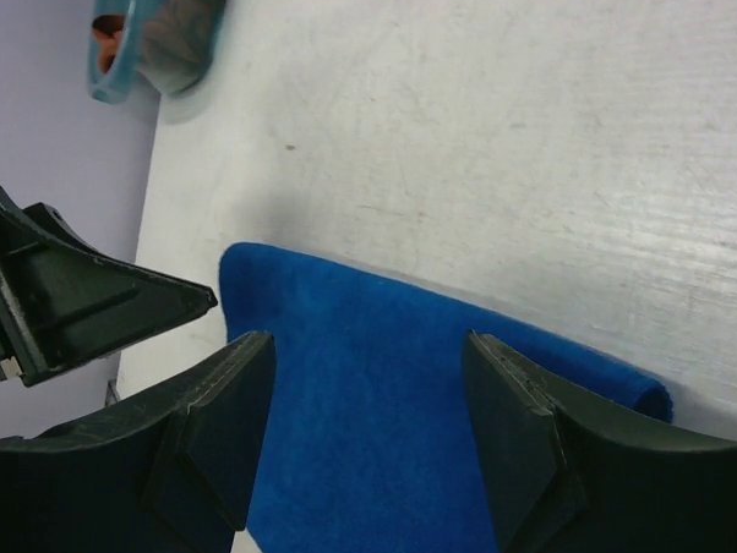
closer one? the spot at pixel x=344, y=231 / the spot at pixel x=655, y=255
The spot at pixel x=655, y=255, by the look of it.

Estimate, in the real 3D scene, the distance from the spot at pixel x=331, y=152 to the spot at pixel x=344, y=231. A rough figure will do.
It's about 55 mm.

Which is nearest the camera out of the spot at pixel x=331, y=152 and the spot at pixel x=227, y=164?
Going with the spot at pixel x=331, y=152.

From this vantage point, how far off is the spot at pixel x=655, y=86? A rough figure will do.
I'd say 148 mm.

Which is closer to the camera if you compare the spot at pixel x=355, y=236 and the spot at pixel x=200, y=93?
The spot at pixel x=355, y=236 is closer to the camera.

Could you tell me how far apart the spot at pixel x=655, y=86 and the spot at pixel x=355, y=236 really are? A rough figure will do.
Roughly 154 mm in a straight line.

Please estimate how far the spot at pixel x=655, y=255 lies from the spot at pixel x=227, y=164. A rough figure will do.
Estimated: 361 mm.

